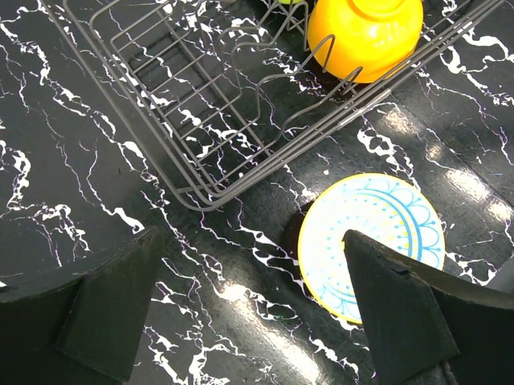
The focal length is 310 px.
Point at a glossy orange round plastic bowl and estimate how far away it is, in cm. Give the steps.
Position in the image: (377, 32)
Edges: (308, 41), (417, 41)
Size in the image = 417 − 308 = 109 px
Physical size ≈ 10.0 cm
Distance from the camera = focal length × physical size ÷ size in the image = 310 × 10.0 ÷ 109 = 28.4 cm
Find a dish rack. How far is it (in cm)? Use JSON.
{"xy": [204, 78], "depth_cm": 34.7}
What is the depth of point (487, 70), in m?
0.341
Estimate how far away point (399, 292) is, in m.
0.081
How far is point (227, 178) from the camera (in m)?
0.334
